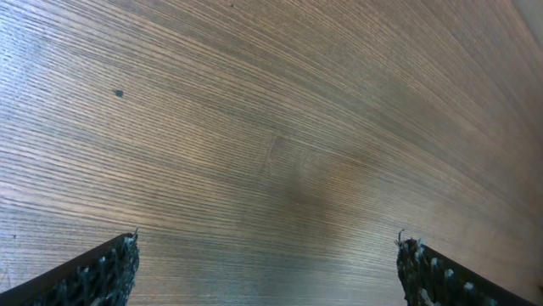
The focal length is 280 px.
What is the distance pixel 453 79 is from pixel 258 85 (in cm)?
26.4

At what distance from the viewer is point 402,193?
331 mm

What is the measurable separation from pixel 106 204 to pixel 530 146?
2.066 feet

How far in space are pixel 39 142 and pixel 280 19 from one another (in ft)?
0.607

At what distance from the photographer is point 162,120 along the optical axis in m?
0.192

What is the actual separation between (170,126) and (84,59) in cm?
6.4

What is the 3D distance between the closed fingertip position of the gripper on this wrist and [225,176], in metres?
0.132

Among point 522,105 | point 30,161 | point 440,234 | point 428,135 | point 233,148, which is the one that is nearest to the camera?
point 30,161

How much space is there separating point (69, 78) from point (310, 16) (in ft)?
0.598

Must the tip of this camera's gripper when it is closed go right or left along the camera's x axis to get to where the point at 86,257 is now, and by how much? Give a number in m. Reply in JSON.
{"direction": "left", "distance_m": 0.049}

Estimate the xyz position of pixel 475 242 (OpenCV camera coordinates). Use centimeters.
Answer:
(33.1, 14.5, 44.4)

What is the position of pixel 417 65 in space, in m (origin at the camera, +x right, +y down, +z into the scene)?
(0.160, -0.098, 0.301)

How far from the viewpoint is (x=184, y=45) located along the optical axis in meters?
0.190

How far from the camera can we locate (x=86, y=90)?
169 millimetres

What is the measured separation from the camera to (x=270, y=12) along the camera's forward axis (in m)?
0.213

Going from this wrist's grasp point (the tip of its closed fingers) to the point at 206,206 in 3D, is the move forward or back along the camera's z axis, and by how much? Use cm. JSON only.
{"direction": "forward", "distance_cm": 12.4}

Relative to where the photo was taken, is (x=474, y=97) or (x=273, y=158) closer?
(x=273, y=158)

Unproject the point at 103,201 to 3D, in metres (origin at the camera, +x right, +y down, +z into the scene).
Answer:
(-0.114, 0.032, 0.184)

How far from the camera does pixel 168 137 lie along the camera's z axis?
196 mm

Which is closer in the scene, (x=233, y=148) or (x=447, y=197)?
(x=233, y=148)

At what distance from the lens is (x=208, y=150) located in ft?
0.694

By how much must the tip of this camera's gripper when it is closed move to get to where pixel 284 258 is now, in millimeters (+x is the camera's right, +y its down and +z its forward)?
(13, 68, 171)

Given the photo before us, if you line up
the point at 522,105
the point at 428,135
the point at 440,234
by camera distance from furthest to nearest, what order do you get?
the point at 522,105
the point at 440,234
the point at 428,135

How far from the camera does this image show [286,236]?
0.858 feet

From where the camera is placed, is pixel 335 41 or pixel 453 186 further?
pixel 453 186

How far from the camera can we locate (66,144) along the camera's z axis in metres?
0.169

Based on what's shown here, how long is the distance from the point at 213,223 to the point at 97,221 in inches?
3.19
